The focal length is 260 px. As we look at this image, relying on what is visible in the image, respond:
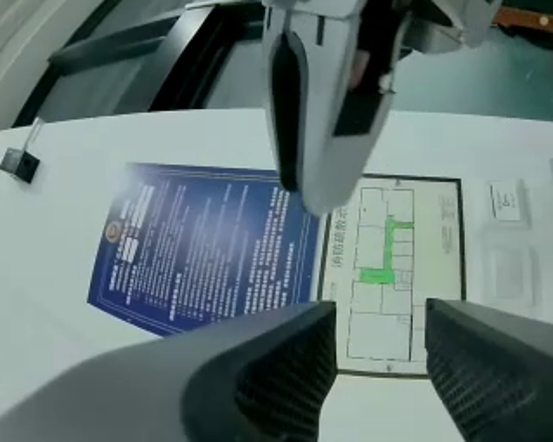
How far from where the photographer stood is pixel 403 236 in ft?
1.17

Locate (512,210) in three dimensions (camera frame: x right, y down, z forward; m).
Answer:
(0.355, -0.002, 0.297)

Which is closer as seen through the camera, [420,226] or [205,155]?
[420,226]

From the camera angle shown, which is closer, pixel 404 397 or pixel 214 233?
pixel 404 397

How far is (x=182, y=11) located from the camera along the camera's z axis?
1.33 m

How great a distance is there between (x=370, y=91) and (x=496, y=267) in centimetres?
35.7

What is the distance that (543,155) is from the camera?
11.47 inches

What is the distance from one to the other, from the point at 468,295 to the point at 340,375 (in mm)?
212

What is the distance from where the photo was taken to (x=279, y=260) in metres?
0.41

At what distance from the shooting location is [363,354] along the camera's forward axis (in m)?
0.34

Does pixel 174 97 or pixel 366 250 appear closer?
pixel 366 250

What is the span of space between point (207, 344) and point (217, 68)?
1492 millimetres

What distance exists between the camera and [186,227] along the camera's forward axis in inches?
19.46

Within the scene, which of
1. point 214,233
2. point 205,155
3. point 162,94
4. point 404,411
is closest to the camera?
point 404,411

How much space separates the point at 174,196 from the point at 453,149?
517 mm

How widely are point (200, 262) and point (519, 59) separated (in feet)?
4.59

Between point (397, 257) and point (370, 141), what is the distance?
0.29m

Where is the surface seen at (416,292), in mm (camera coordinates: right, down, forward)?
(186, 107, 331)

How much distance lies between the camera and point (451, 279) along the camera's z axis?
31.5cm

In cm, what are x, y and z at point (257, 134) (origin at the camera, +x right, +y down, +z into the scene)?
(-4.2, -16.2, 50.4)

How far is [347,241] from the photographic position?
1.265 feet

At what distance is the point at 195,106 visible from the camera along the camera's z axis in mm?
1225

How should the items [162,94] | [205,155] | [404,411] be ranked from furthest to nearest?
[162,94] > [205,155] > [404,411]
